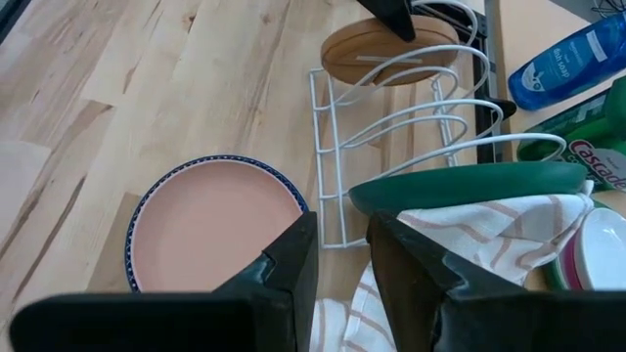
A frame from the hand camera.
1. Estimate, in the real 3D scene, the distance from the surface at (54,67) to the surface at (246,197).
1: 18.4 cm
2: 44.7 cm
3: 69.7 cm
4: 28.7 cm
4: 28.7 cm
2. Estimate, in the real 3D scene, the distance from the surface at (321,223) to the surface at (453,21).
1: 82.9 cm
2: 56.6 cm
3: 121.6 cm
2: 56.6 cm
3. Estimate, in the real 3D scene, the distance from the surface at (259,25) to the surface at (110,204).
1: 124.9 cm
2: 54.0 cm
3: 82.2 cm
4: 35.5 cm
4: 35.5 cm
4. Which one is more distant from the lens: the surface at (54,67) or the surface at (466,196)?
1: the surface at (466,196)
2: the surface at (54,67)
2: the surface at (54,67)
